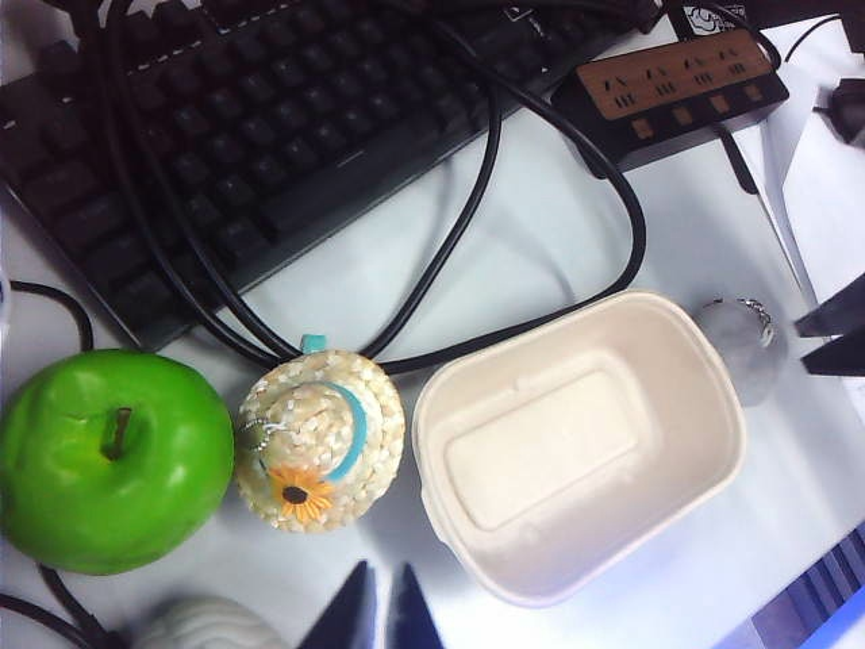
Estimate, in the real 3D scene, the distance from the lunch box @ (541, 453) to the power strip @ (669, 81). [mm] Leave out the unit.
285
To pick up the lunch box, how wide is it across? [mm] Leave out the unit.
113
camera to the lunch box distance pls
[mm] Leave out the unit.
336
